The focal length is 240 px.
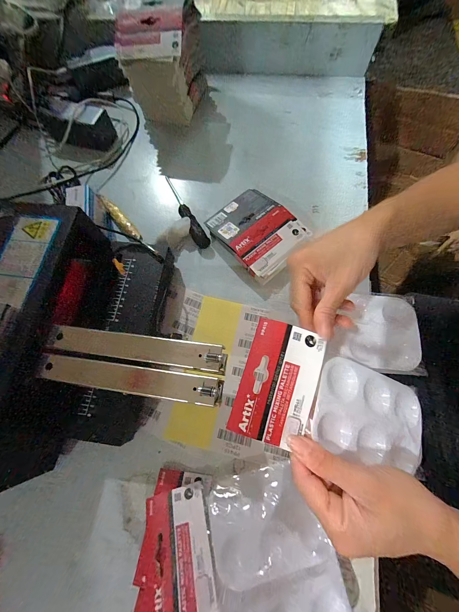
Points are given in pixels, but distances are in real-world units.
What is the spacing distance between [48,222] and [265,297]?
0.959ft

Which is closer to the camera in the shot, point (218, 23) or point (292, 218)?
point (292, 218)

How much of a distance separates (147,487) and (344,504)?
233 millimetres

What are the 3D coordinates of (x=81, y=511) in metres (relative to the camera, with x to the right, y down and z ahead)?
(-0.177, 0.245, 0.288)

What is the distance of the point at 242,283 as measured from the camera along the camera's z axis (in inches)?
14.86

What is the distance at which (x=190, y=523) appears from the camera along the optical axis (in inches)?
10.16

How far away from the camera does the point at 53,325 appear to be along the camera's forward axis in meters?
0.256

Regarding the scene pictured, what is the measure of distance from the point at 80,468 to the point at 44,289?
22.4 cm

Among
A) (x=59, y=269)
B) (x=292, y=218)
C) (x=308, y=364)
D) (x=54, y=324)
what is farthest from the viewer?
(x=292, y=218)

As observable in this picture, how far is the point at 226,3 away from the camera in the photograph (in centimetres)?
49.9

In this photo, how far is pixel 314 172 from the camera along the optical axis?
437mm

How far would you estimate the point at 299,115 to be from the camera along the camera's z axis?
1.599ft

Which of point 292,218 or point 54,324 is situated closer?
point 54,324

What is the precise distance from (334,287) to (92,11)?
2.473 ft

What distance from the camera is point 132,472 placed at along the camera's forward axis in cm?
30.1

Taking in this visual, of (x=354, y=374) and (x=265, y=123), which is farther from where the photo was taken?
(x=265, y=123)

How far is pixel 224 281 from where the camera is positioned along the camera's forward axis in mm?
380

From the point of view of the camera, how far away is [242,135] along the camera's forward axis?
0.475 metres

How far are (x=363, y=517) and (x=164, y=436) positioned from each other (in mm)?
230

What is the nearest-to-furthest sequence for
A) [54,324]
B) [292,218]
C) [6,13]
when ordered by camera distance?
[54,324] < [292,218] < [6,13]

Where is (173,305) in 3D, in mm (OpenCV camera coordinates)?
(-85, -1, 370)

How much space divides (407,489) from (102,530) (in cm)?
32.2

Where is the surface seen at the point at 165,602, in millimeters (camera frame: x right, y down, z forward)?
(-58, 269, 219)
